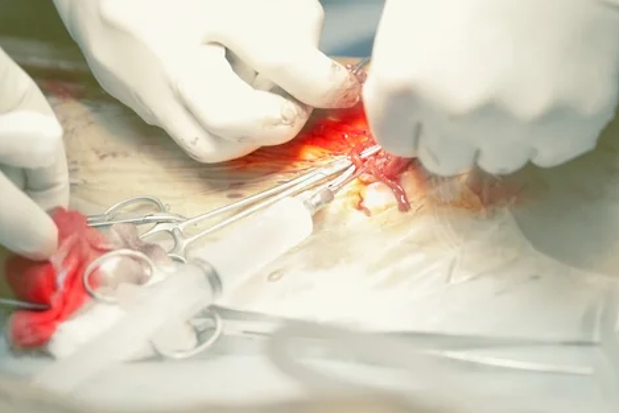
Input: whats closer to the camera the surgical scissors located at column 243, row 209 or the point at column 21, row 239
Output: The point at column 21, row 239
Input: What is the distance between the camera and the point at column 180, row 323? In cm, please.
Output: 41.2 cm
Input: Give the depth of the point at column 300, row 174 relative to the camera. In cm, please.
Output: 49.8 cm
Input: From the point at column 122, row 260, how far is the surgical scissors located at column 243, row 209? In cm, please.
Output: 6.3 cm
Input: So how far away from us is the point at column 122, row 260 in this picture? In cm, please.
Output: 42.9 cm
